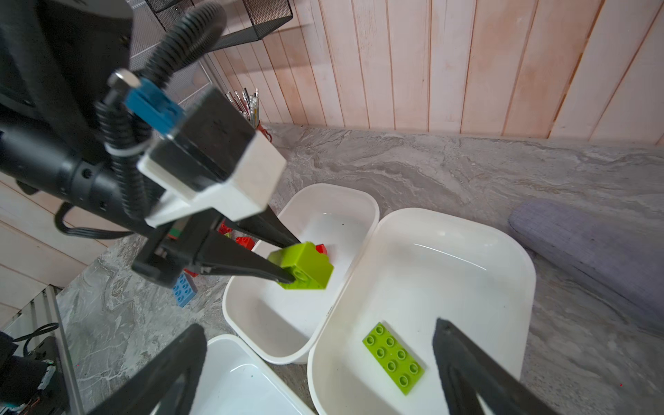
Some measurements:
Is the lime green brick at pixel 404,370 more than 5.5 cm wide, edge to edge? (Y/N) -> N
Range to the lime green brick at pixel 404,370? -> It's about 25.3 cm away.
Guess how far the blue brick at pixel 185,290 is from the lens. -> About 43.3 cm from the camera.
